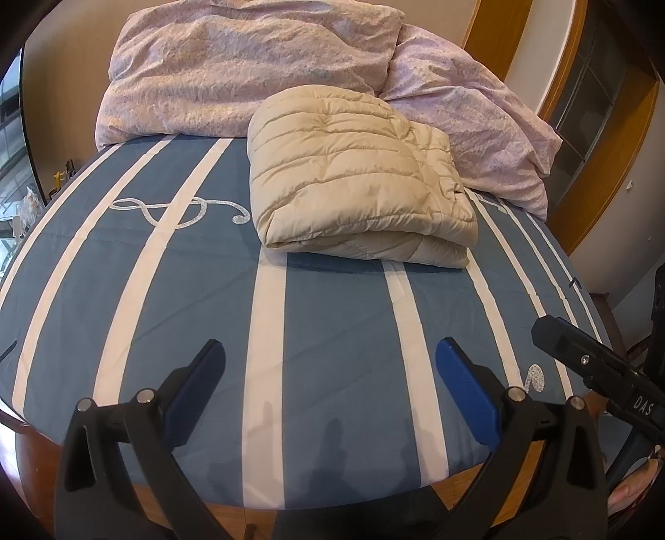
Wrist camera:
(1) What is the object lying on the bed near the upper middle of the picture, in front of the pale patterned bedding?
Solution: It is a folded, puffy, cream quilted item.
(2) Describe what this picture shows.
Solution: A gripper with two black fingers is held over a bed with a blue and white striped cover, on which a folded cream quilted item lies in front of bunched pale pink patterned bedding.
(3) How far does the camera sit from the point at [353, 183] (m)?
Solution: 0.224 metres
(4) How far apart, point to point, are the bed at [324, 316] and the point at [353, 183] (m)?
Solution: 0.123 metres
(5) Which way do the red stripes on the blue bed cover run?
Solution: The stripes are white, not red; they run towards the camera.
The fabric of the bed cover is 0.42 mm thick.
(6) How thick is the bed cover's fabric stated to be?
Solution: 0.42 mm
